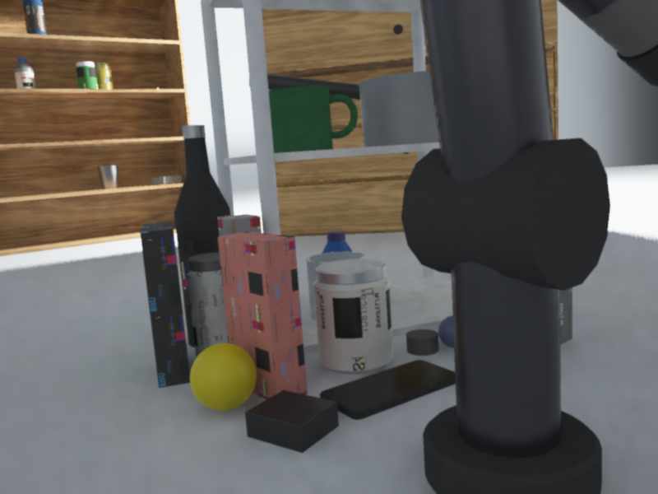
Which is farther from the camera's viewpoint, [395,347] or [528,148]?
[395,347]

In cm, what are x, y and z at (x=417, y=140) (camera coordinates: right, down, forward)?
(12.1, -14.6, 79.3)

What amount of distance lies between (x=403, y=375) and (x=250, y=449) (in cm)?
19.6

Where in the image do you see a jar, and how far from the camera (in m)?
(353, 315), 0.645 m

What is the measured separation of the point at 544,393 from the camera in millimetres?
392

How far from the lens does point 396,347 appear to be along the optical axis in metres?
0.744

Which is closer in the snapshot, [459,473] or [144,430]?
[459,473]

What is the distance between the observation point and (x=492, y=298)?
383 millimetres

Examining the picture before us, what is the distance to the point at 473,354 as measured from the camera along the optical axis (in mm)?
399

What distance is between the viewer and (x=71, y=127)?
2.166m

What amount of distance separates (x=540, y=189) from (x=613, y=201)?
2.145 meters

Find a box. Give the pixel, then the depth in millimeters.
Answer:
[292,420], 500 millimeters

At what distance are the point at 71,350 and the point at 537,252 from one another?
704 millimetres

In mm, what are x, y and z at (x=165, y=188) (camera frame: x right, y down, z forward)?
(-669, -238, 2375)

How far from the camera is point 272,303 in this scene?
1.893ft

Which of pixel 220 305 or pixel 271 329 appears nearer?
pixel 271 329

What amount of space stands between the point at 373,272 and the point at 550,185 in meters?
0.319

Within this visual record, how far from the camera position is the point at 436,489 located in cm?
41.5

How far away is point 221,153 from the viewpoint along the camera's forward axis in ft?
3.067
